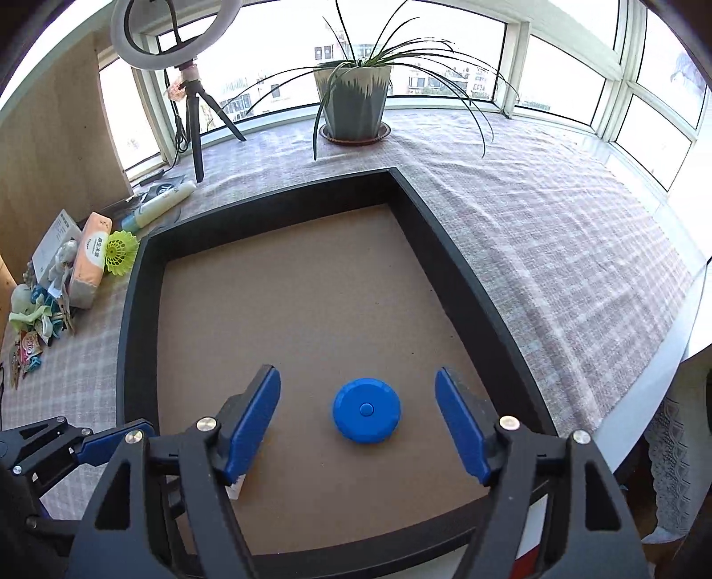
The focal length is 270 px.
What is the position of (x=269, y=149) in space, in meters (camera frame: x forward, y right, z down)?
(0.425, -0.159, -0.265)

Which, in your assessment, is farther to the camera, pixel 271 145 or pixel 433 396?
pixel 271 145

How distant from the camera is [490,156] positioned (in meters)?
0.41

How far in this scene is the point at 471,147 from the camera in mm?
430

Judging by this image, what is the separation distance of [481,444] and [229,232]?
301 millimetres

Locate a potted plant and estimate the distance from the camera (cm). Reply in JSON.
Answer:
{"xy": [353, 103], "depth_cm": 35.0}

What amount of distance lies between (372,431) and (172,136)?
24.38 inches

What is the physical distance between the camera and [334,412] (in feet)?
0.59

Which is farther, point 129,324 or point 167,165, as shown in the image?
point 167,165

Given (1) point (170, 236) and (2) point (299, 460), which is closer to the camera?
(2) point (299, 460)

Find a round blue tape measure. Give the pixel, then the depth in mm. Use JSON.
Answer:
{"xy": [366, 410], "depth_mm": 178}

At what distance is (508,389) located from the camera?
17.6cm

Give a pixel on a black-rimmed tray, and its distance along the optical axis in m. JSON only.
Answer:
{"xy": [128, 312], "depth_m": 0.194}

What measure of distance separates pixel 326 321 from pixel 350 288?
1.57 inches

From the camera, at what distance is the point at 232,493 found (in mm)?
152

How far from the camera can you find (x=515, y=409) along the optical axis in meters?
0.17

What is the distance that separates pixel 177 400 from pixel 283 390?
105mm

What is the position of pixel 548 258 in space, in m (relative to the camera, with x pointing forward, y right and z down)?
(0.277, 0.238, -0.047)

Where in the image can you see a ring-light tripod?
(192,111)

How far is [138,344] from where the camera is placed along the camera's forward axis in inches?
7.57

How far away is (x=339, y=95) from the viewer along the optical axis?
338 millimetres
